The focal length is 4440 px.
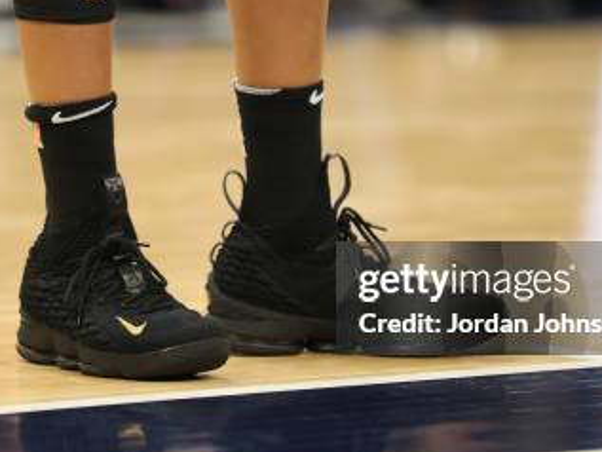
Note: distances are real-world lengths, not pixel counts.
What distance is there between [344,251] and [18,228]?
1.59m

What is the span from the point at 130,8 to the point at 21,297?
383 inches

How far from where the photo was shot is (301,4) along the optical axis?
3.51 meters

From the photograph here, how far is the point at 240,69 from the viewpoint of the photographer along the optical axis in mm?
3575

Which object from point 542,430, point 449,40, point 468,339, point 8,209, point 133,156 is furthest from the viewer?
point 449,40

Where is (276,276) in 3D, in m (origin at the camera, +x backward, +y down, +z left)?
(-3.55, 0.04, 0.02)

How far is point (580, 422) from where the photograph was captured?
2954 mm

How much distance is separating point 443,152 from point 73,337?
9.73 feet

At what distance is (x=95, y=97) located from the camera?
338cm

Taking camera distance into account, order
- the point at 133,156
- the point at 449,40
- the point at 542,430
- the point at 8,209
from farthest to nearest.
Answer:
the point at 449,40
the point at 133,156
the point at 8,209
the point at 542,430

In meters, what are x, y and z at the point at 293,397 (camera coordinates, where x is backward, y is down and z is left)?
(-3.15, 0.12, 0.01)

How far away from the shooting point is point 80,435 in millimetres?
2910

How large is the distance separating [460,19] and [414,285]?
9341 mm

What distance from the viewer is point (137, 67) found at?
9578 millimetres

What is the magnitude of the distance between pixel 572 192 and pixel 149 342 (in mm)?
2118

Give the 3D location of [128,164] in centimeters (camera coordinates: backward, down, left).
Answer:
(-617, -9, 24)

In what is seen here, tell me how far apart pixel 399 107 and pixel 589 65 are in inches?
71.3

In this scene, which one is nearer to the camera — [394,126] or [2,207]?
[2,207]

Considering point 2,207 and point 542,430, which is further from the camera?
point 2,207

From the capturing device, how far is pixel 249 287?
3567 millimetres

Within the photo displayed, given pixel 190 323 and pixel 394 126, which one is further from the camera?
pixel 394 126

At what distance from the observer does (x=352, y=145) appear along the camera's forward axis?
6.52 metres

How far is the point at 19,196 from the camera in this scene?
5.60 meters
